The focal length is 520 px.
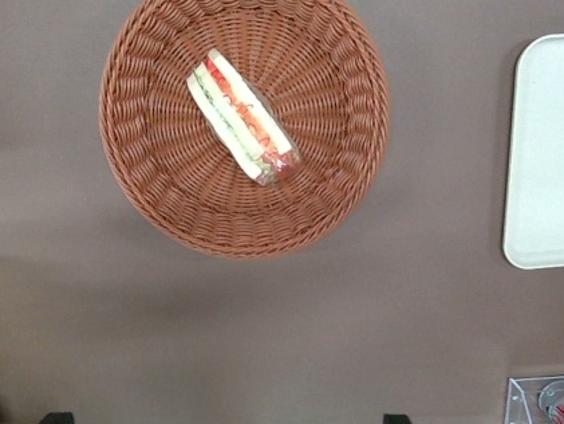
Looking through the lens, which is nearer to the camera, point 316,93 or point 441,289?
point 316,93

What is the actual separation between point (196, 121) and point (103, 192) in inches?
5.44

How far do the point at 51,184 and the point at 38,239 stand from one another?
0.07 metres

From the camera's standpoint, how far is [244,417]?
2.227 feet

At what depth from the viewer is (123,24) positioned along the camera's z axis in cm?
50.5

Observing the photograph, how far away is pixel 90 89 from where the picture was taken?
0.57 m

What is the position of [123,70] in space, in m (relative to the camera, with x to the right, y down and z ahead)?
(-0.157, -0.139, 0.524)

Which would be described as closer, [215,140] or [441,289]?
[215,140]

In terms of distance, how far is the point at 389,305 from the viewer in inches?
25.51

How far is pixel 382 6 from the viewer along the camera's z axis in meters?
0.56

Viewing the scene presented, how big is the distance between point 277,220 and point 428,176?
18.2 cm

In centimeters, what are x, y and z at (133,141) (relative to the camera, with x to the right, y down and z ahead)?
(-15.8, -7.4, 55.5)

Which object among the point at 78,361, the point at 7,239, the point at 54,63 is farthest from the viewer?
the point at 78,361

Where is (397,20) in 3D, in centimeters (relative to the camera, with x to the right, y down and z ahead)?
(12.1, -20.0, 56.8)

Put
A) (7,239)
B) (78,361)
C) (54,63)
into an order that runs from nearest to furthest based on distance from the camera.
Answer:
(54,63) → (7,239) → (78,361)

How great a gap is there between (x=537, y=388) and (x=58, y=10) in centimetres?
74.1

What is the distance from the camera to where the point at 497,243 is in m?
0.63

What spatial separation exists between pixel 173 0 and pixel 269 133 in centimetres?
16.3

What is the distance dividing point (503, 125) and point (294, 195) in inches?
9.78

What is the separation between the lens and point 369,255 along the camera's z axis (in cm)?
63.1

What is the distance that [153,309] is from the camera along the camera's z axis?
2.085 ft

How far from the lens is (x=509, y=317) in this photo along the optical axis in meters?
0.66
